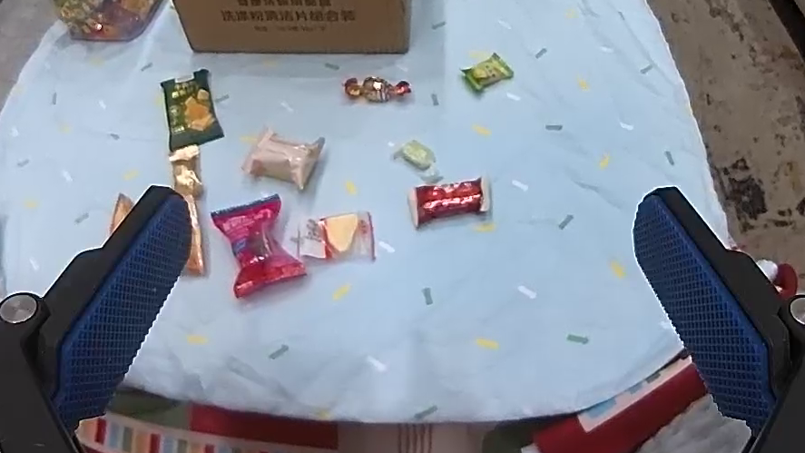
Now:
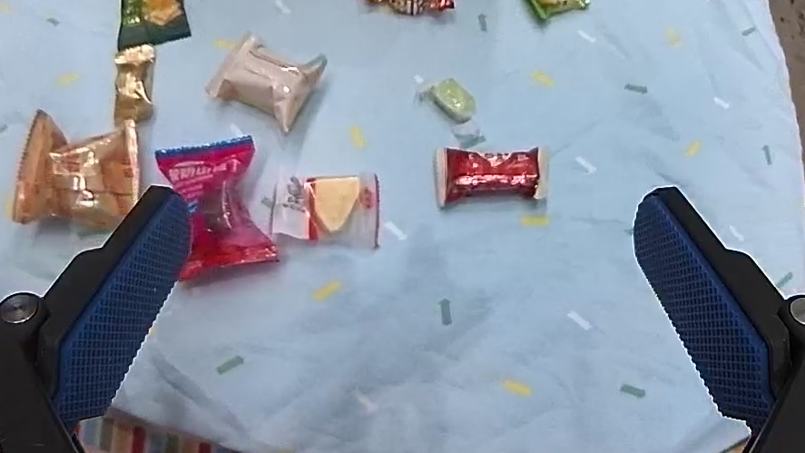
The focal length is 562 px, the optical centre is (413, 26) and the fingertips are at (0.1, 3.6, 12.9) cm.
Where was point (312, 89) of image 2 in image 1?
[317, 159]
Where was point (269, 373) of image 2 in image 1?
[306, 353]
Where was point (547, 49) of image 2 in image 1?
[484, 110]
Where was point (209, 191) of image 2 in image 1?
[252, 232]
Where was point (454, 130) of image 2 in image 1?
[420, 174]
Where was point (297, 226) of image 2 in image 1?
[317, 250]
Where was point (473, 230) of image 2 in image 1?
[441, 239]
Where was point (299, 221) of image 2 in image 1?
[317, 247]
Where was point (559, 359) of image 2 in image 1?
[516, 320]
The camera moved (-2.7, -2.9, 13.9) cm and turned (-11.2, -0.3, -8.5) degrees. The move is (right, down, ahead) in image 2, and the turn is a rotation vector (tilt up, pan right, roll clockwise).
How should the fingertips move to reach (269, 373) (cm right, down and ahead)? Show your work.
In image 1: (306, 353)
Lens distortion: large, but it has little effect on this depth
Corrected for the turn = (306, 353) rotated by (11.2, 0.3, 8.5) degrees = (282, 203)
Disparity in y = 203 − 373 = -170 px
Pixels from centre = 203 − 26 = 177 px
Depth = (focal length × move down − pixels from centre × move ahead) ÷ disparity = (562 × (-2.9) − 177 × 13.9) ÷ (-170) = (-1629.8 − 2460.3) ÷ (-170) = -4090.1 ÷ (-170) = 24.1 cm
Right of the camera ≈ -7.4 cm
Down from the camera ≈ 17.8 cm
Offset = (right, down, depth) − fingertips = (-7.4, 17.8, 24.1) − (0.1, 3.6, 12.9) = (-7.5, 14.2, 11.2) cm
Would closing now pinch that exact spot? no
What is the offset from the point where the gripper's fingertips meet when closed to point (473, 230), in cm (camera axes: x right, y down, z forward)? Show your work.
In image 1: (441, 239)
Lens distortion: small
Corrected for the turn = (441, 239) rotated by (11.2, 0.3, 8.5) degrees = (420, 123)
Disparity in y = 123 − 230 = -107 px
Pixels from centre = 123 − 26 = 97 px
Depth = (focal length × move down − pixels from centre × move ahead) ÷ disparity = (562 × (-2.9) − 97 × 13.9) ÷ (-107) = (-1629.8 − 1348.3) ÷ (-107) = -2978.1 ÷ (-107) = 27.8 cm
Right of the camera ≈ 3.1 cm
Down from the camera ≈ 10.7 cm
Offset = (right, down, depth) − fingertips = (3.1, 10.7, 27.8) − (0.1, 3.6, 12.9) = (3.0, 7.1, 14.9) cm
Would closing now pinch that exact spot? no
